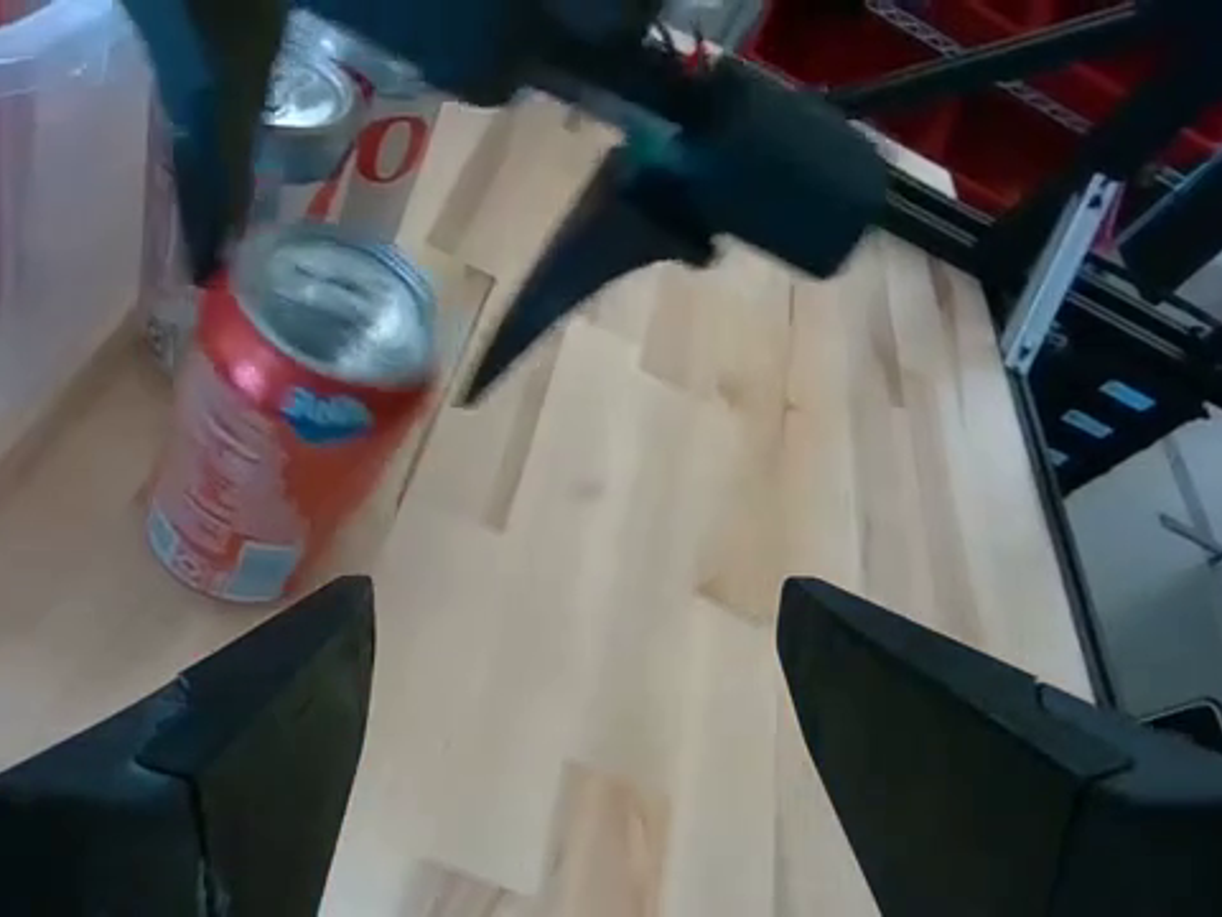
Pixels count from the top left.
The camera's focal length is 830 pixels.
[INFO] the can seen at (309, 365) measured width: 6 centimetres
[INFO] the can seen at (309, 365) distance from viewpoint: 20 centimetres
